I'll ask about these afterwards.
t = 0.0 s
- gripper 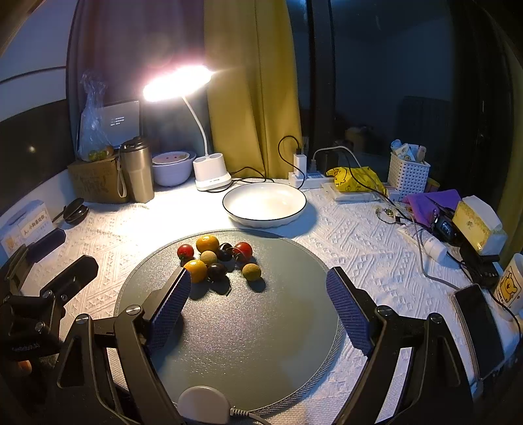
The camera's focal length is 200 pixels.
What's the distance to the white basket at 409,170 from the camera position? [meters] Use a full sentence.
The white basket at 409,170 sits 0.395m from the camera.

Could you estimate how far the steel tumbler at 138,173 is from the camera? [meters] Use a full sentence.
Along the camera's viewing axis, the steel tumbler at 138,173 is 0.427m out.

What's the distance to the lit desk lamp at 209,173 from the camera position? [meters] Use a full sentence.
Along the camera's viewing axis, the lit desk lamp at 209,173 is 0.556m out.

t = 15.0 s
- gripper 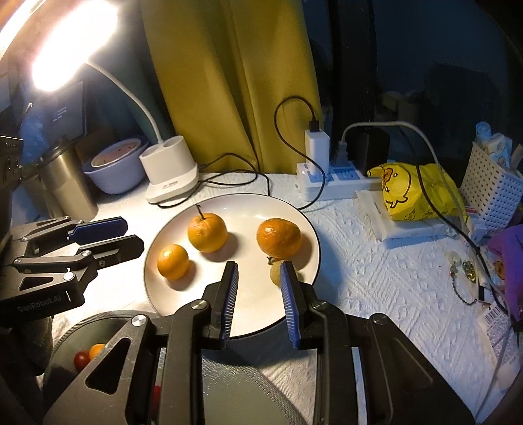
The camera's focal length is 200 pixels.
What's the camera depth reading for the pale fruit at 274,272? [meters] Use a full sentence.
Along the camera's viewing axis, the pale fruit at 274,272 is 0.171m out.

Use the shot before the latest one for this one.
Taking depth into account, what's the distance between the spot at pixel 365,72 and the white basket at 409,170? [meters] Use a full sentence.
Measured point to point, the spot at pixel 365,72 and the white basket at 409,170 are 0.336m apart.

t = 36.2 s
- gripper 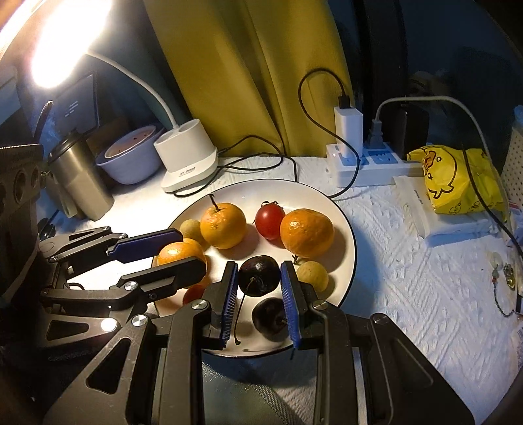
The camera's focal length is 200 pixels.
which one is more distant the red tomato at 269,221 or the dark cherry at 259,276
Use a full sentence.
Between the red tomato at 269,221 and the dark cherry at 259,276, the more distant from the lens is the red tomato.

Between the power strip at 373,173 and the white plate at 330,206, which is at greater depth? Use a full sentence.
Between the power strip at 373,173 and the white plate at 330,206, the one lying at greater depth is the power strip.

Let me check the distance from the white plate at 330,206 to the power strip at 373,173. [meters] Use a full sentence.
Taking depth into account, the white plate at 330,206 and the power strip at 373,173 are 0.089m apart.

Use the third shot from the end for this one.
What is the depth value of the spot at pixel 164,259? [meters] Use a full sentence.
The camera sees the spot at pixel 164,259 at a depth of 0.301m.

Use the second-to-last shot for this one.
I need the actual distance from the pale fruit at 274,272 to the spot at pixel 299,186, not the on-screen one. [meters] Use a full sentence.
The distance from the pale fruit at 274,272 to the spot at pixel 299,186 is 0.166m.

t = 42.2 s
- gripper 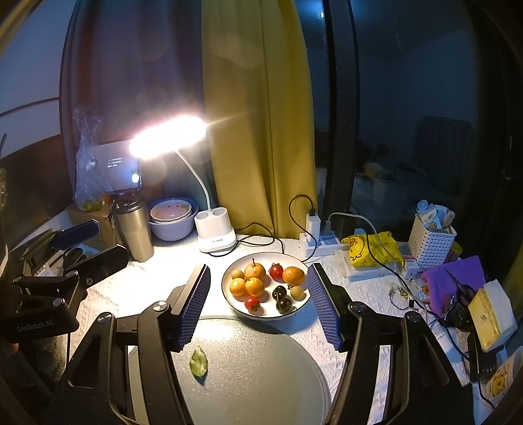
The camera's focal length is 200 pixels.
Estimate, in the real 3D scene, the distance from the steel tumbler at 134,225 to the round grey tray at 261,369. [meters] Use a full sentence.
The 3D distance between the steel tumbler at 134,225 and the round grey tray at 261,369 comes to 0.383m.

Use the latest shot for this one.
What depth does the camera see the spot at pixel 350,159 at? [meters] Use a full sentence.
Along the camera's viewing axis, the spot at pixel 350,159 is 0.461m out.

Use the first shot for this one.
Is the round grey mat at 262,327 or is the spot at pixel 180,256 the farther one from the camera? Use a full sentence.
Depth comparison of the round grey mat at 262,327 and the spot at pixel 180,256: the farther is the spot at pixel 180,256.

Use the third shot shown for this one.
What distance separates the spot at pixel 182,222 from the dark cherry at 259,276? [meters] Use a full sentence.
Between the spot at pixel 182,222 and the dark cherry at 259,276, the distance is 0.111m.

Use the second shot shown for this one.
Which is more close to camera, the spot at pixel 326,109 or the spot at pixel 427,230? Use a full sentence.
Of the spot at pixel 326,109 and the spot at pixel 427,230, the lower depth value goes to the spot at pixel 427,230.

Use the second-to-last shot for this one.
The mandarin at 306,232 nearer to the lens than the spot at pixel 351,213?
Yes

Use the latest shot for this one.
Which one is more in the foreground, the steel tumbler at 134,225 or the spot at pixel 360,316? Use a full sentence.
When the steel tumbler at 134,225 and the spot at pixel 360,316 are compared by distance to the camera, the closer is the spot at pixel 360,316.

